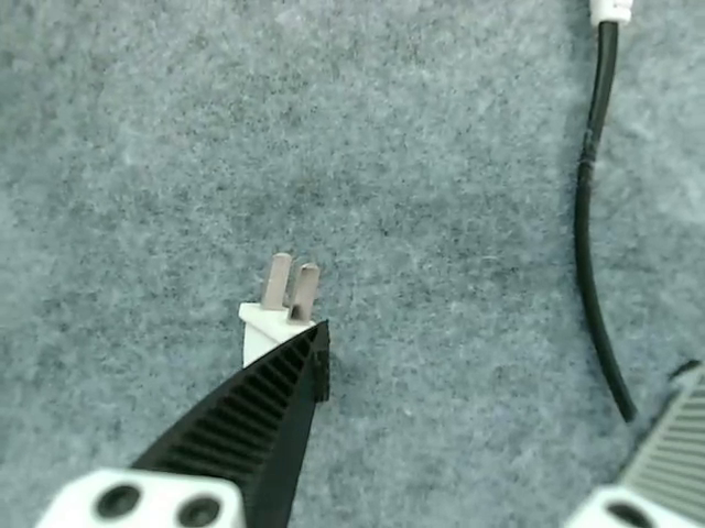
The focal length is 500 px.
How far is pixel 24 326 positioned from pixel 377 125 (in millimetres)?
115

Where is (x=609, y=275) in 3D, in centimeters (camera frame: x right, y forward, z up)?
(6.6, 12.9, -0.3)

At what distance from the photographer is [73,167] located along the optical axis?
143mm

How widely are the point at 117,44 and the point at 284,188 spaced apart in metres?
0.07

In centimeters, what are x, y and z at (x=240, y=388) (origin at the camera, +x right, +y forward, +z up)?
(-2.2, 10.0, -2.5)

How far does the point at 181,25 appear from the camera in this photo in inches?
5.55

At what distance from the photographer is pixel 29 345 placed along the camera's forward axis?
142 mm

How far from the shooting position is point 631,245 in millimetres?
128

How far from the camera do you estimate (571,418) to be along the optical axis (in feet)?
0.42

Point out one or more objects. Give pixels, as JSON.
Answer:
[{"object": "black cord", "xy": [583, 220]}]

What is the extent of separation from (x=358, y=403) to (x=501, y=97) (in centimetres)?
9.0

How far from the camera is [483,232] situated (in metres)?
0.13

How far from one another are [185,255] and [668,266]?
127 mm

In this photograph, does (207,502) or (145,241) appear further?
(145,241)

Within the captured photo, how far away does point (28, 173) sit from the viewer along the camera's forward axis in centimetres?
14.4

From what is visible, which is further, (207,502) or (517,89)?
(517,89)

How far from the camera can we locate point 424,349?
0.433 ft
